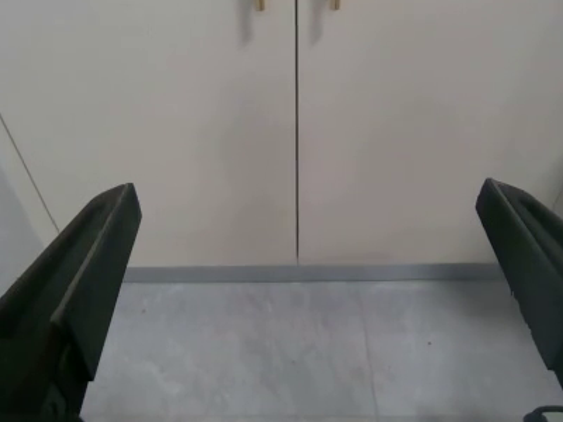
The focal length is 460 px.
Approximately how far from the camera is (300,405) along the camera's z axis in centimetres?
78.6

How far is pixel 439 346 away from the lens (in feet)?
2.789

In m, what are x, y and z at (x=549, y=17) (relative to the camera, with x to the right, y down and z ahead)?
(0.309, -0.223, 0.525)

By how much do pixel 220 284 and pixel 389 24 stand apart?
2.029 feet

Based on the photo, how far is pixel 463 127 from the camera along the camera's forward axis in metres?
0.633

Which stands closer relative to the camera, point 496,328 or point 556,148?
point 556,148

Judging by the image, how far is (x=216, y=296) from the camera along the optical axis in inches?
36.97

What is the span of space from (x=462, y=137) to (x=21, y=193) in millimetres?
673

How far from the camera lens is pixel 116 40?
54.0 cm

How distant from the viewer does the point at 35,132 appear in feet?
2.072

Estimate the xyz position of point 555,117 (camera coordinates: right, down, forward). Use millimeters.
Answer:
(373, -128, 621)

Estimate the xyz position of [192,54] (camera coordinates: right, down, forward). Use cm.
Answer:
(-10.9, -19.1, 55.3)

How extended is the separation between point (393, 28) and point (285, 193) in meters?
0.292

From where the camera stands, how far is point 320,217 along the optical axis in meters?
0.763

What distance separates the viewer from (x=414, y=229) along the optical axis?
78.4 centimetres

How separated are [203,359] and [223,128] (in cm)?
45.2

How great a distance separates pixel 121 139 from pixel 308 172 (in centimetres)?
27.5

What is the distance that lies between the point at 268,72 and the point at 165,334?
1.840 ft

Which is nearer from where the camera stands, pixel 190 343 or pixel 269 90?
pixel 269 90

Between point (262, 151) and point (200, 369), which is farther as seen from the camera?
point (200, 369)

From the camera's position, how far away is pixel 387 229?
2.572ft
